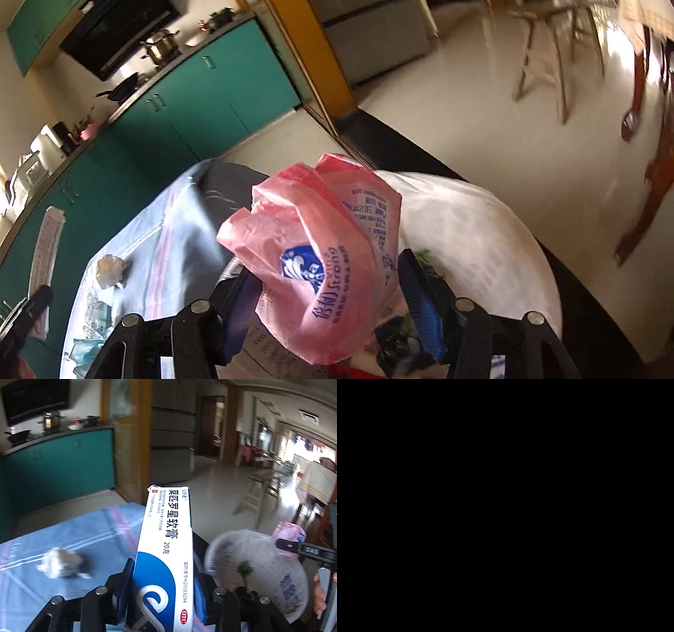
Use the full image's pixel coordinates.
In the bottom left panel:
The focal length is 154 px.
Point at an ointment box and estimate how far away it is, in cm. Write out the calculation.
Position in the image: (166, 555)
Edge pixels: (135, 560), (193, 561)
Apparent size = sqrt((193 - 135)^2 + (561 - 560)^2) = 58 px
Real size ≈ 4.0 cm
Distance = focal length * real size / apparent size = 154 * 4.0 / 58 = 10.6 cm
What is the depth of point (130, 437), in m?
1.15
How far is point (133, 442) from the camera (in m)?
1.12
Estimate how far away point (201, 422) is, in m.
3.88
